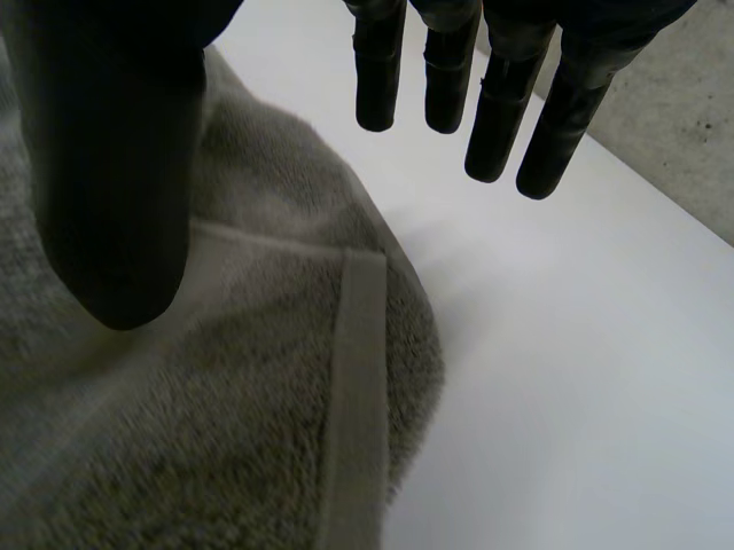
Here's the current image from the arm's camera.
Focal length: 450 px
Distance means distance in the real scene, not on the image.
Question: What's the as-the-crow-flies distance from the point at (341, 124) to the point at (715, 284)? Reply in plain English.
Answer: Measured point to point, the point at (341, 124) and the point at (715, 284) are 15 in apart.

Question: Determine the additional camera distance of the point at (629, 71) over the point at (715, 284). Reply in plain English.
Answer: The extra depth of the point at (629, 71) over the point at (715, 284) is 3 in.

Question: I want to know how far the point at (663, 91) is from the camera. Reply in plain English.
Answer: Measured from the camera, the point at (663, 91) is 19 in away.

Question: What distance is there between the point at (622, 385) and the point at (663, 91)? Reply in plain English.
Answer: In the real scene, the point at (622, 385) and the point at (663, 91) are separated by 14 in, point to point.

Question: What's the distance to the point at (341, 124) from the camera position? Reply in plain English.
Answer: Seen from the camera, the point at (341, 124) lies at a depth of 16 in.

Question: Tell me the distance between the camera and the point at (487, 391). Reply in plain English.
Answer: The depth of the point at (487, 391) is 12 in.

